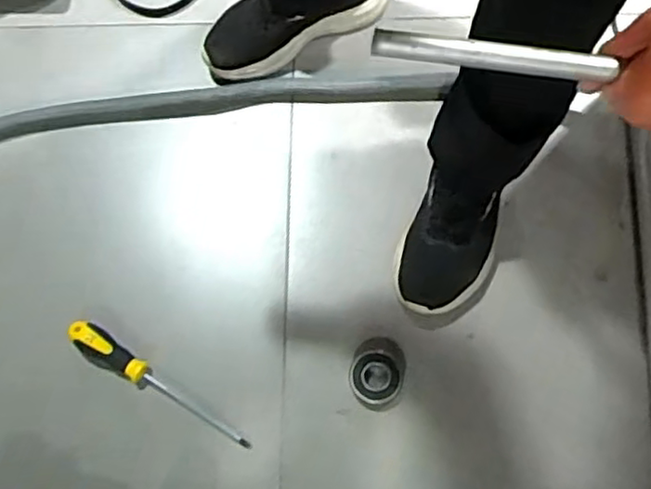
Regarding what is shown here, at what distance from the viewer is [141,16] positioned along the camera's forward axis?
0.953m

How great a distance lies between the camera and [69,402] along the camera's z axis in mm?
780

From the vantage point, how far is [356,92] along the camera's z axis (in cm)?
90.2

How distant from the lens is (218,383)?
778mm

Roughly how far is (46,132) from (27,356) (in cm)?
29.8

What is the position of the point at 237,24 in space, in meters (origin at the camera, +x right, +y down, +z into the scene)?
(-0.113, -0.280, 0.858)

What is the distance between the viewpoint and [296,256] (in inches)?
32.27

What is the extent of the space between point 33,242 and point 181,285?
0.199 m

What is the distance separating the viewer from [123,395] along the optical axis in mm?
814

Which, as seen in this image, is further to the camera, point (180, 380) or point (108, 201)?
point (108, 201)

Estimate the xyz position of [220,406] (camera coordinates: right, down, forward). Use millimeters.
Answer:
(-120, 185, 767)

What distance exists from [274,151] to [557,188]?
361 mm

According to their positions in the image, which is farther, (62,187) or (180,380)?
(62,187)

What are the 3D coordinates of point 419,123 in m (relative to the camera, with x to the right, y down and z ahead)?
(0.122, -0.157, 0.872)

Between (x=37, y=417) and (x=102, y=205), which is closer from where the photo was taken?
(x=37, y=417)

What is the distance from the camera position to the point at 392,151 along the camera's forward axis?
0.862 metres

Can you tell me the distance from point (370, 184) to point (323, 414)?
0.289 metres

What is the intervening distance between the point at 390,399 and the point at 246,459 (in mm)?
173

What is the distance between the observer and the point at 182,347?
0.793 m

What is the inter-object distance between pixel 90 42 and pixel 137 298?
1.252 ft

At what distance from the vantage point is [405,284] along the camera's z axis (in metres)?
0.768
